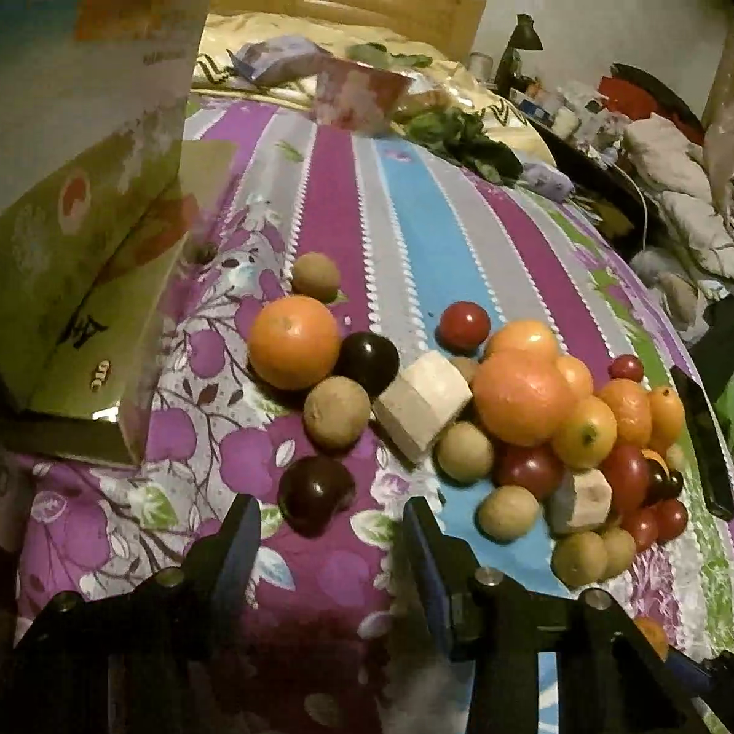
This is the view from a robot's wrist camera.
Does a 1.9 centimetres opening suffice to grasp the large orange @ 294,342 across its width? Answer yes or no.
no
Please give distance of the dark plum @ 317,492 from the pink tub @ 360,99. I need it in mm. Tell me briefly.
The real-world distance between the dark plum @ 317,492 and the pink tub @ 360,99 is approximately 461 millimetres.
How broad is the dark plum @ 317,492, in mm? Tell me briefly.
For the dark plum @ 317,492, the width is 26 millimetres.
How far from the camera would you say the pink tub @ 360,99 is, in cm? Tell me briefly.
The depth of the pink tub @ 360,99 is 34.2 centimetres.
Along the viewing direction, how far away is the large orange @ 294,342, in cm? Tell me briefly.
Seen from the camera, the large orange @ 294,342 lies at a depth of 12.8 centimetres.
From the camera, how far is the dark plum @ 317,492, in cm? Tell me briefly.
From the lens, the dark plum @ 317,492 is about 11.7 centimetres away.
